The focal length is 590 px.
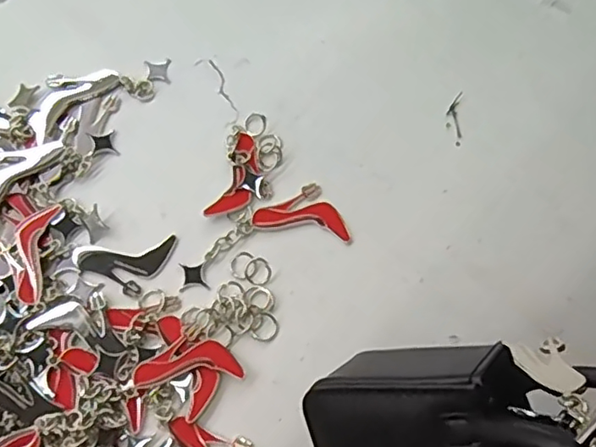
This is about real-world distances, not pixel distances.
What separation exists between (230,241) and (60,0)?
0.175 meters

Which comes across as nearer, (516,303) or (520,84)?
(516,303)

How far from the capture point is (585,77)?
30.6cm

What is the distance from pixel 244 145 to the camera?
296mm

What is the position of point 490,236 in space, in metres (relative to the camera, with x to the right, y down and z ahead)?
(0.091, 0.006, 0.281)

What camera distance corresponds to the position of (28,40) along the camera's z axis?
0.323 metres

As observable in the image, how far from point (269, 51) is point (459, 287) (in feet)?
0.512

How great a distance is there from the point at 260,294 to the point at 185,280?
0.036 m

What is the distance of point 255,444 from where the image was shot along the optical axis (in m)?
0.253

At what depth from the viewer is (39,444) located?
0.814 feet

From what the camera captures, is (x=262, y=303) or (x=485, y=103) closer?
(x=262, y=303)

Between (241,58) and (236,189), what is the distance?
0.249 feet

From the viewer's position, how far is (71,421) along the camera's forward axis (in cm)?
25.2

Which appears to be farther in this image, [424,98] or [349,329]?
[424,98]

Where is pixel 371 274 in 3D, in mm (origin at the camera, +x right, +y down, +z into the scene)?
(34, 24, 276)

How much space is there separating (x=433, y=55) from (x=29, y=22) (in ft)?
0.727

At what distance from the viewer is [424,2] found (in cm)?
32.2

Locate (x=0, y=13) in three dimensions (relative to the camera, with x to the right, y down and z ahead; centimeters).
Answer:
(-16.5, -11.6, 32.8)

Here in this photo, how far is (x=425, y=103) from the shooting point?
30.3 cm

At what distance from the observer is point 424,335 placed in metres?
0.266

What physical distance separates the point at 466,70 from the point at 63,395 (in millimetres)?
249
